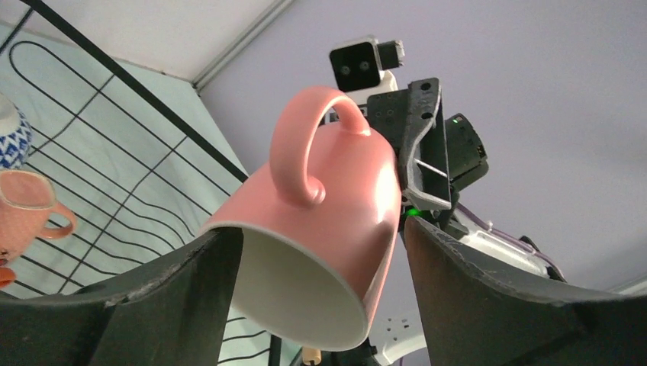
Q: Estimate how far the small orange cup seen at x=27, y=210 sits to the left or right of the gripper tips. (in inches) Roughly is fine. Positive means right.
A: -10
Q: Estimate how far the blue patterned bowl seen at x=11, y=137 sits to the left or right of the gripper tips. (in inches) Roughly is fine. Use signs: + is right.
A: -13
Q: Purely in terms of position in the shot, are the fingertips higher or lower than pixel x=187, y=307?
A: higher
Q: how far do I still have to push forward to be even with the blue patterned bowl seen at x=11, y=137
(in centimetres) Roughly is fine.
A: 18
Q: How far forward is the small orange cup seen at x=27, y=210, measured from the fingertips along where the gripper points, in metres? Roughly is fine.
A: 0.08
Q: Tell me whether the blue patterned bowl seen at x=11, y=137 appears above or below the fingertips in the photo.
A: above
